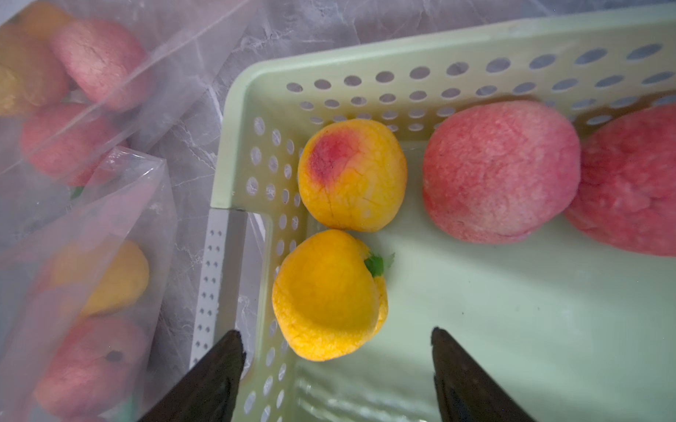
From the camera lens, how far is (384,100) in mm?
125

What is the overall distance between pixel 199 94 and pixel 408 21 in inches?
7.49

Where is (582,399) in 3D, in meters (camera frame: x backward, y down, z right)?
(-0.133, 0.091, 0.127)

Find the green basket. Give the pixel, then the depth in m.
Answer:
(411, 45), 0.096 m

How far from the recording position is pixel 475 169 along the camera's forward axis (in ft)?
0.33

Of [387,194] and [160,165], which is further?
[160,165]

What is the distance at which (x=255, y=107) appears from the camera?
4.78 inches

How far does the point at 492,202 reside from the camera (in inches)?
3.97

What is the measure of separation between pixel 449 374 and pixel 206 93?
0.26 m

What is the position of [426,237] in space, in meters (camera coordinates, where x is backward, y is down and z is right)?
(-0.159, 0.015, 0.056)

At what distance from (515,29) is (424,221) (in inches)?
3.90

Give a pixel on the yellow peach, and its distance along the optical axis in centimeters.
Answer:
(329, 297), 11.8 centimeters

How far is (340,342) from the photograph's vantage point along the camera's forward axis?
0.12m

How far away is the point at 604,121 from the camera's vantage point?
0.12 meters

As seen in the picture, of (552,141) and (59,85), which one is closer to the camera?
(552,141)

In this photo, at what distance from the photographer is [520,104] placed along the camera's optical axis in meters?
0.10

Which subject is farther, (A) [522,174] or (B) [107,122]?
(B) [107,122]

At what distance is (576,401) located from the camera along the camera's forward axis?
13.4 centimetres

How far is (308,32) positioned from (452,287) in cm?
21.1
